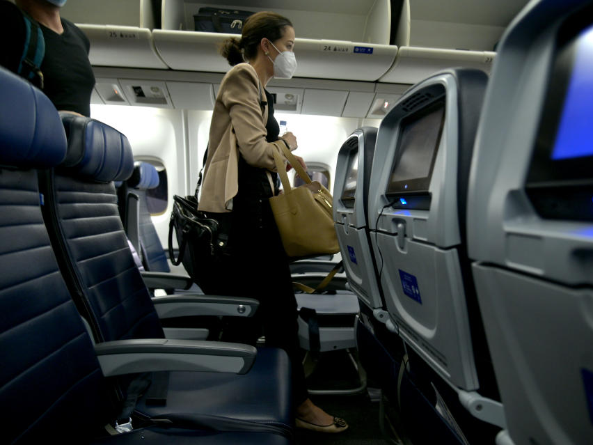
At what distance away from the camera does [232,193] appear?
1.43m

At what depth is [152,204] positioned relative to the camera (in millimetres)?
5045

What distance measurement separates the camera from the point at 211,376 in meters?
1.32

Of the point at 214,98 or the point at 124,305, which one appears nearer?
the point at 124,305

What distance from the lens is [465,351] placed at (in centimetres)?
75

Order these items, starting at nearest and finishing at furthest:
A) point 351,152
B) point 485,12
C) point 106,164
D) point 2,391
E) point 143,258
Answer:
point 2,391 < point 106,164 < point 351,152 < point 143,258 < point 485,12

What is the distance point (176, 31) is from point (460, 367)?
316cm

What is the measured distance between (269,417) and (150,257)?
222 centimetres

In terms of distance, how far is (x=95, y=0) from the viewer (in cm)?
351

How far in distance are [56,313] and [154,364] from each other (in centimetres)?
30

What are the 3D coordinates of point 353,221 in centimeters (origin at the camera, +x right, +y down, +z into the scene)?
(23, 0, 139)

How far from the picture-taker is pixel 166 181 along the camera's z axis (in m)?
4.87

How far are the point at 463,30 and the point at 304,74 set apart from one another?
1.99 metres

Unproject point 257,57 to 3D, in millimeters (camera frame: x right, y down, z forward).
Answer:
(-184, -794, 1672)

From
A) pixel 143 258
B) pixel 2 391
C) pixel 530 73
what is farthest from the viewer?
pixel 143 258

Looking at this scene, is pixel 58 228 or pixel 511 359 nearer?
pixel 511 359

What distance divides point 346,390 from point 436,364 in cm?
149

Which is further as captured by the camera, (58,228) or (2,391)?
(58,228)

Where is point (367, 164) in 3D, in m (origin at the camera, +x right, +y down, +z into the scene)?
(0.27, -0.22, 1.30)

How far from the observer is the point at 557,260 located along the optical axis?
43 cm

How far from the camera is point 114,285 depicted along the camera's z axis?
128 centimetres

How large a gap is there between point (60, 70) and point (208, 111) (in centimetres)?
308

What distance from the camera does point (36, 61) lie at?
1365 mm
